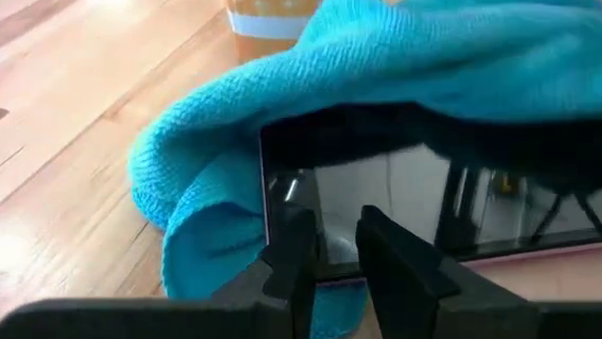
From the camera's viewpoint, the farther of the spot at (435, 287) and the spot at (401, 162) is the spot at (401, 162).
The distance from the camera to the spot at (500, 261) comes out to 0.110 m.
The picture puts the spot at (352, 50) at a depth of 0.110 m.
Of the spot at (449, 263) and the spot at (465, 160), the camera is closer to the spot at (449, 263).
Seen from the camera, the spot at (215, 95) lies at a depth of 0.108 m.
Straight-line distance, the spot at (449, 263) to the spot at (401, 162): 0.059 m.
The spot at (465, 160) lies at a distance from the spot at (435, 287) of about 0.078 m.
